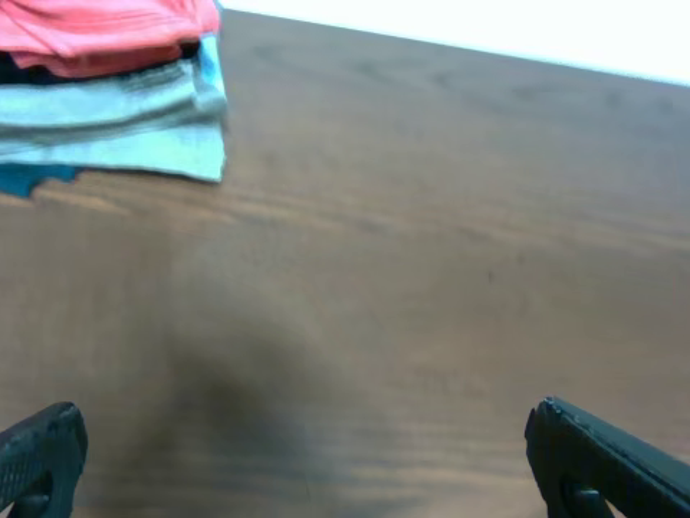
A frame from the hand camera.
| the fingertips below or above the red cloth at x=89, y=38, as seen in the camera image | below |
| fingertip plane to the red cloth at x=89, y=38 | 22.5 cm |
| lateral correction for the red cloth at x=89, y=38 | left |
